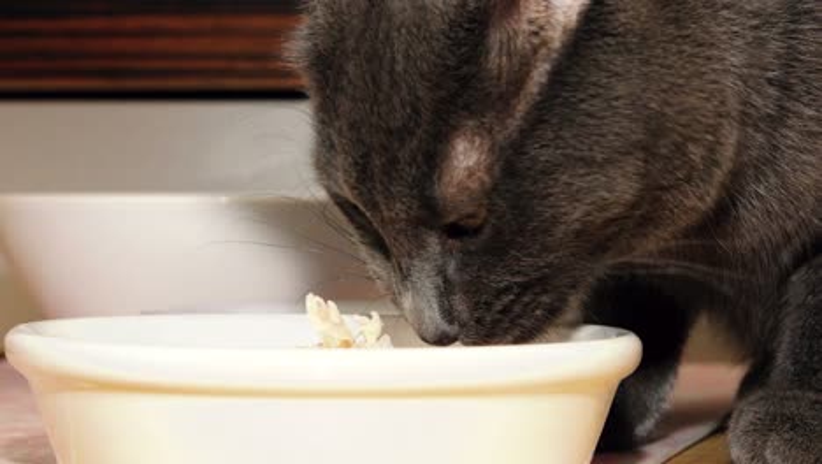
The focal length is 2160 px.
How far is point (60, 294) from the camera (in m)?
0.636
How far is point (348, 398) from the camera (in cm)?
44.0
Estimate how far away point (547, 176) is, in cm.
49.2
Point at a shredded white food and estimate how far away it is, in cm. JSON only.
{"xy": [339, 327], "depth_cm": 50.9}
